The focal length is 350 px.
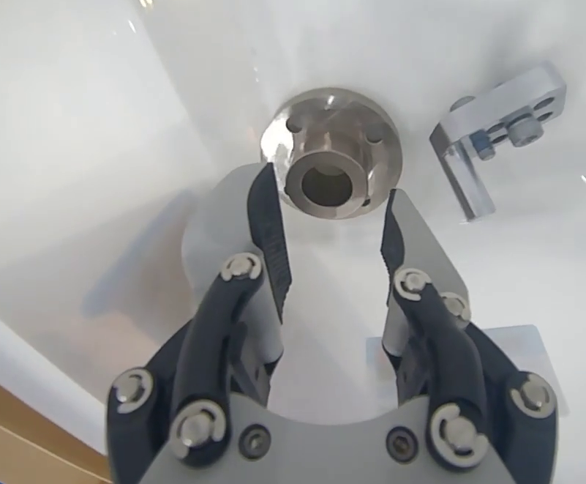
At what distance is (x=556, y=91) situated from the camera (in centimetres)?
9.9

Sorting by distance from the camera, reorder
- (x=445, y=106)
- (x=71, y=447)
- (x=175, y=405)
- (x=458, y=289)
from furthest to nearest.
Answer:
1. (x=71, y=447)
2. (x=445, y=106)
3. (x=458, y=289)
4. (x=175, y=405)

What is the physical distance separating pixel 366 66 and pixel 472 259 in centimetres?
10.7

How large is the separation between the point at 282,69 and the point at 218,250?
6.7 cm

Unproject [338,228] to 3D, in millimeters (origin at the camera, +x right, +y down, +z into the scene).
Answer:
(21, -6, 162)

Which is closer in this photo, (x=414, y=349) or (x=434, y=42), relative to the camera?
(x=414, y=349)

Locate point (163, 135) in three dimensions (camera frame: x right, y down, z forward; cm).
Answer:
(-5.3, -4.3, 14.0)

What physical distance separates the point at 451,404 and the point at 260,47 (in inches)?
4.51

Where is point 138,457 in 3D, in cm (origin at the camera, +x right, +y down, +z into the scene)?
(-2.9, 4.0, 6.9)

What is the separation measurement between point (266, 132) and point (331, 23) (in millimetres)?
46

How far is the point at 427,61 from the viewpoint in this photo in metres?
0.110

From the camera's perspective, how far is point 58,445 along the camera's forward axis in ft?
0.945

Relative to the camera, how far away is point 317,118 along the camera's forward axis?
12.6 cm

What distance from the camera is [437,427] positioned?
0.062 m

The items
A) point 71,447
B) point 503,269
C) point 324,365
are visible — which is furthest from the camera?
point 71,447

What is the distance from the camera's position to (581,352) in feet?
0.691

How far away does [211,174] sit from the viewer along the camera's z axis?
5.99 inches

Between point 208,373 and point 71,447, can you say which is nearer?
point 208,373

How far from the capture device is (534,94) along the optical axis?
10.1cm

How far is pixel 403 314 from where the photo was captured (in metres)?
0.086

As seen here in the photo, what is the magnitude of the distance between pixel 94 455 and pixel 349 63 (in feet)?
1.193

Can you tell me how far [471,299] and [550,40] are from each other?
12.9 cm
